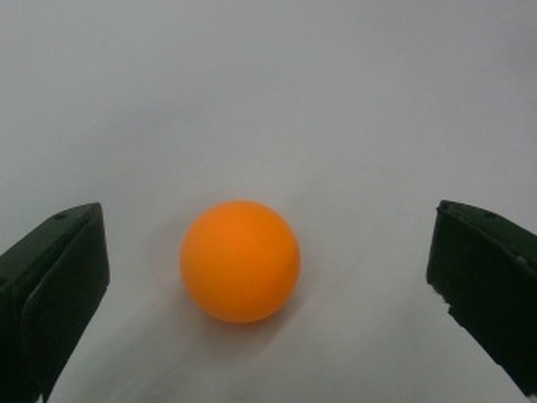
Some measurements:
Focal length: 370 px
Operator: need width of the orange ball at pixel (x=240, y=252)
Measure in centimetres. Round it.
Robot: Best guess: 4cm.
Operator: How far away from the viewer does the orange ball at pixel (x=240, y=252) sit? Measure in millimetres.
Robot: About 111mm from the camera.
